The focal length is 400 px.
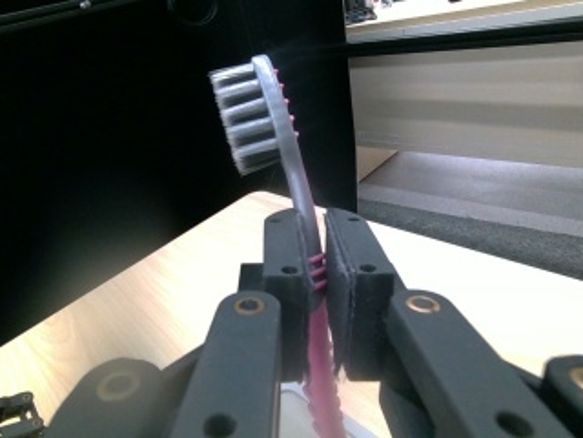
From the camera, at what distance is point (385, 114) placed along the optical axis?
5.203 feet

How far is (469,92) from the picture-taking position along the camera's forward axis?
4.383 ft

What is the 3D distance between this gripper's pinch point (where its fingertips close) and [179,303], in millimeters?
370

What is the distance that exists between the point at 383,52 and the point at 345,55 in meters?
0.128

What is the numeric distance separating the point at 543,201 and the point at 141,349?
160.7 centimetres

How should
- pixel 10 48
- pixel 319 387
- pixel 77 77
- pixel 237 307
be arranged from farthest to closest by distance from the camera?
pixel 77 77
pixel 10 48
pixel 319 387
pixel 237 307

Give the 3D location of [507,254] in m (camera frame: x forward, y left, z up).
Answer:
(1.381, -0.739, -0.122)

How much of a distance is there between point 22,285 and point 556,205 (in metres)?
1.793

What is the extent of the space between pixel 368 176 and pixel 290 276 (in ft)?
6.685

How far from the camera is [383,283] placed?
77 millimetres

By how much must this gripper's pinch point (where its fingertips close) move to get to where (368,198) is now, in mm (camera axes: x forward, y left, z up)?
(1779, -360, 106)

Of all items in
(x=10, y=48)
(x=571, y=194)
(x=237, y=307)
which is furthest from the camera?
(x=571, y=194)

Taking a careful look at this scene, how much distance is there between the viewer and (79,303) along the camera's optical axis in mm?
487

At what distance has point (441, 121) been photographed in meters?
1.450

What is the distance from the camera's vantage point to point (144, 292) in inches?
18.88

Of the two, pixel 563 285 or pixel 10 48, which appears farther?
pixel 10 48

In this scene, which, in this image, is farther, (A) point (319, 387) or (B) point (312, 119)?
(B) point (312, 119)

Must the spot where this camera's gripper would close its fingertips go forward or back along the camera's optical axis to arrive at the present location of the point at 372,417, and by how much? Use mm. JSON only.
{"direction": "forward", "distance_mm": 173}

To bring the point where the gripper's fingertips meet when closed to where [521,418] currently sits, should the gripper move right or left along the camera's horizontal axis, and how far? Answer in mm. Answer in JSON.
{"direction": "right", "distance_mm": 23}

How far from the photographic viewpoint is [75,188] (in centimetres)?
106.8

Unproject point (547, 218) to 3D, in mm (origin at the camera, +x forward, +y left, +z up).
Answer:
(1457, -923, 4)

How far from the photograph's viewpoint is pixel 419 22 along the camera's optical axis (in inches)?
50.00

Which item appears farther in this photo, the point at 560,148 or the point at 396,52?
the point at 560,148

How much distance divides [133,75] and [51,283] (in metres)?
0.632

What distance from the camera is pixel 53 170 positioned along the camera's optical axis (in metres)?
1.025

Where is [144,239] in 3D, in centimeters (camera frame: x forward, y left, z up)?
(123.6, 46.5, -6.6)

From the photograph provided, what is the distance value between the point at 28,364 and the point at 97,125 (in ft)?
2.681
